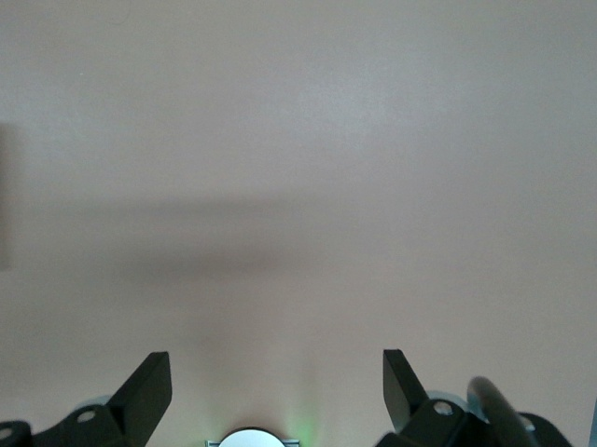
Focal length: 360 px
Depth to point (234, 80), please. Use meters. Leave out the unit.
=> 0.576
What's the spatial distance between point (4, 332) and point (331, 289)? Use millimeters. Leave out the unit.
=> 618
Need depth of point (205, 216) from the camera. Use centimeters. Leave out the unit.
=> 62.3
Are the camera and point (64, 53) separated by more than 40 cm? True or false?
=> true
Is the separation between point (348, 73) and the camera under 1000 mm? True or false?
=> true
